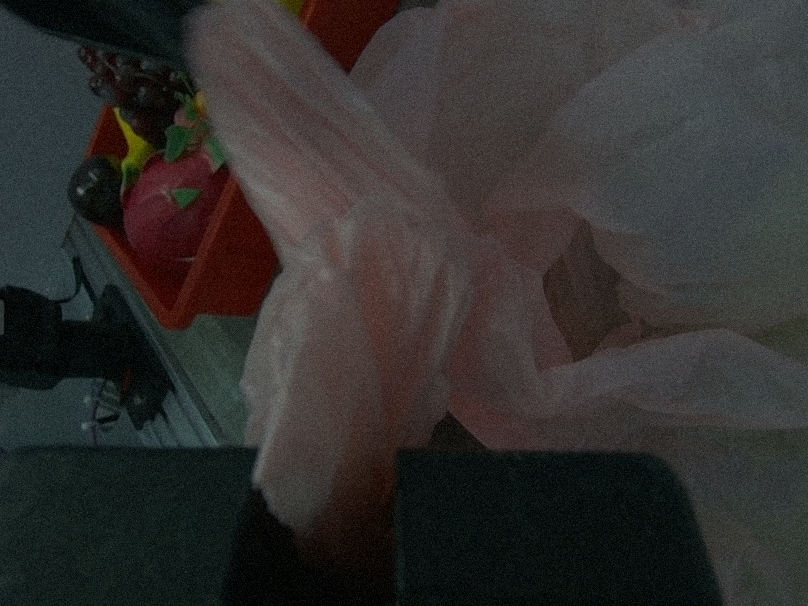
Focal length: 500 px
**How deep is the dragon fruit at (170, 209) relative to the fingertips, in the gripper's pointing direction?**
About 21.0 centimetres along the axis.

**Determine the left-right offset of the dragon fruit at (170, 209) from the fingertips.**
About 18.1 centimetres to the left, I think.

